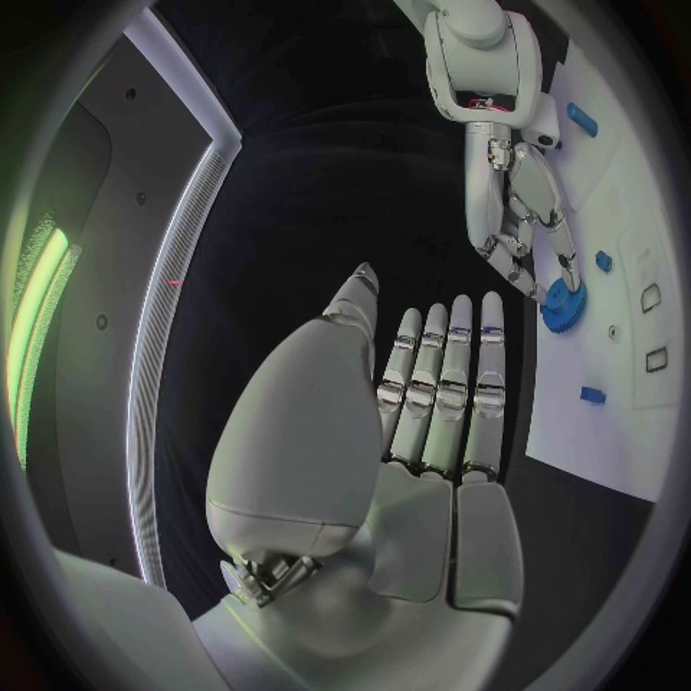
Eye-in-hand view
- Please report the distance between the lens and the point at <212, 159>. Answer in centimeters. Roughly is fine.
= 103
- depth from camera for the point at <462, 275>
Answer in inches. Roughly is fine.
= 20
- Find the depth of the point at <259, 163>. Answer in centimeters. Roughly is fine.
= 101
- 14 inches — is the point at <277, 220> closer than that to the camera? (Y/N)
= N
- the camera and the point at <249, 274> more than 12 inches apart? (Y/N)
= Y
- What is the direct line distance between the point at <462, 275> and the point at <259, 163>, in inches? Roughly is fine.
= 52
